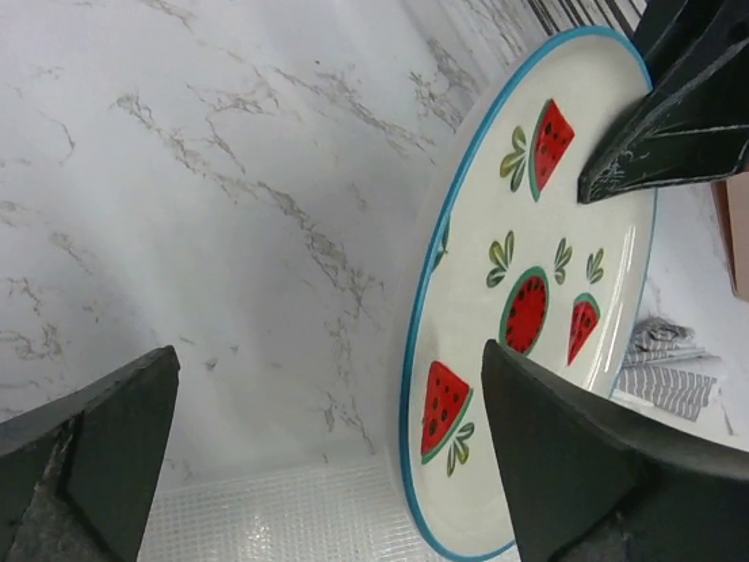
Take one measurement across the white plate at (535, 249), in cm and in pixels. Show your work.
Actual size ≈ 18.3 cm
Edges: (444, 556), (595, 28)
Apparent size = √((595 − 444)² + (556 − 28)²) = 549 px
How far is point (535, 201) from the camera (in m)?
0.198
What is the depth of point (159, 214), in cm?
26.8
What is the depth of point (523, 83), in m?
0.156
